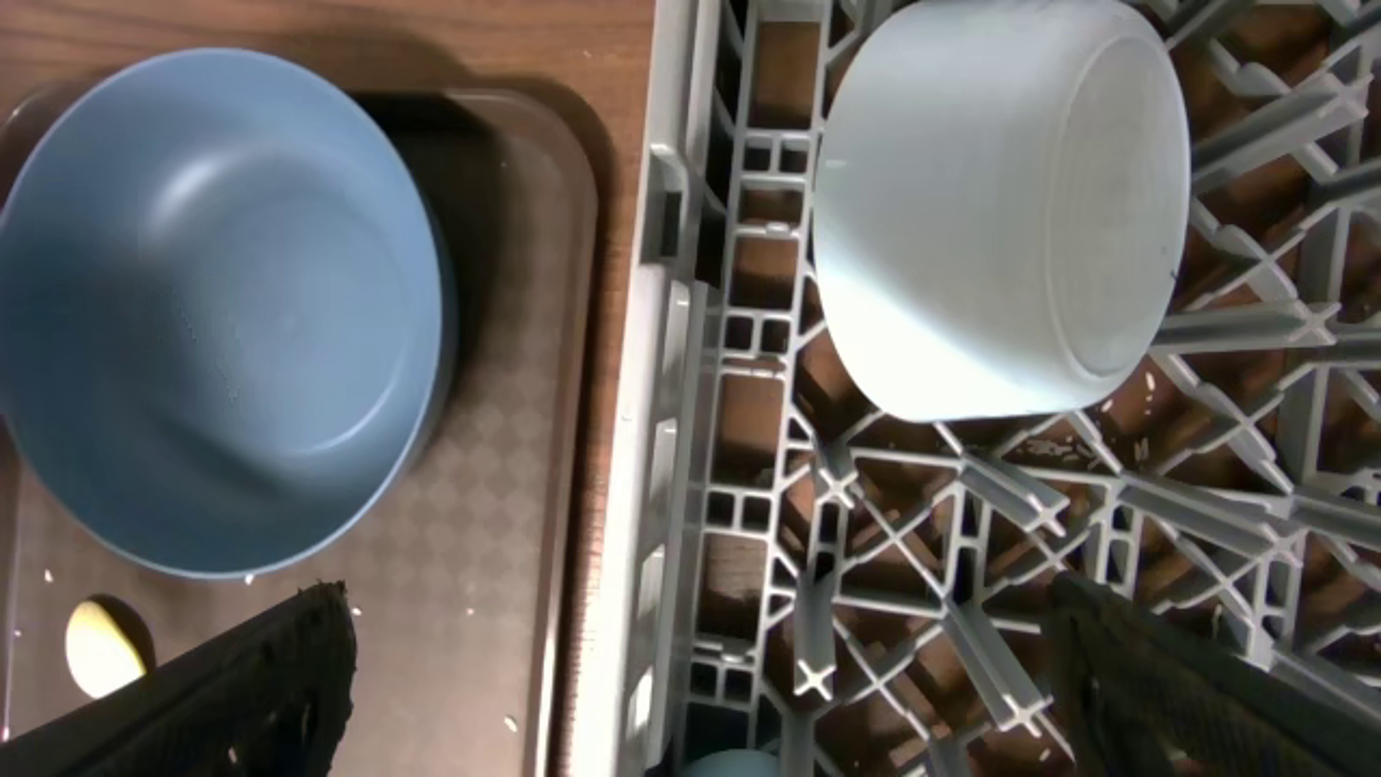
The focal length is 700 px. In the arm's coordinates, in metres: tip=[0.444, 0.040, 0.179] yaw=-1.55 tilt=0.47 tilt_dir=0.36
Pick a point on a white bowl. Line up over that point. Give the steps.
White bowl: pixel (1004, 165)
Going straight down, the gripper lands at: (763, 485)
Gap right in the picture ~ 0.059 m
Gap up in the picture ~ 0.084 m
Picture right, in the arm's axes = (cos(yaw), sin(yaw)) = (cos(-1.55), sin(-1.55)) = (0.021, -1.000)
Picture up, in the arm's axes = (-sin(yaw), cos(yaw)) = (1.000, 0.021)
Move = gap right * picture right + gap up * picture up = 0.059 * (0.021, -1.000) + 0.084 * (1.000, 0.021) = (0.085, -0.057) m
New position = tip + move = (0.444, 0.040) + (0.085, -0.057) = (0.529, -0.017) m
Distance to move = sqrt(0.085**2 + (-0.057)**2) = 0.102 m
Already lined up (within 0.02 m)? 0.102 >= 0.02, so no
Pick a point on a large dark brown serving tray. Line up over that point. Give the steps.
Large dark brown serving tray: pixel (447, 560)
Going straight down, the gripper lands at: (763, 485)
Gap right in the picture ~ -0.137 m
Gap up in the picture ~ -0.037 m
Picture right, in the arm's axes = (cos(yaw), sin(yaw)) = (cos(-1.55), sin(-1.55)) = (0.021, -1.000)
Picture up, in the arm's axes = (-sin(yaw), cos(yaw)) = (1.000, 0.021)
Move = gap right * picture right + gap up * picture up = -0.137 * (0.021, -1.000) + (-0.037) * (1.000, 0.021) = (-0.040, 0.136) m
New position = tip + move = (0.444, 0.040) + (-0.040, 0.136) = (0.404, 0.176) m
Distance to move = sqrt((-0.040)**2 + 0.136**2) = 0.142 m
Already lined up (within 0.02 m)? 0.142 >= 0.02, so no
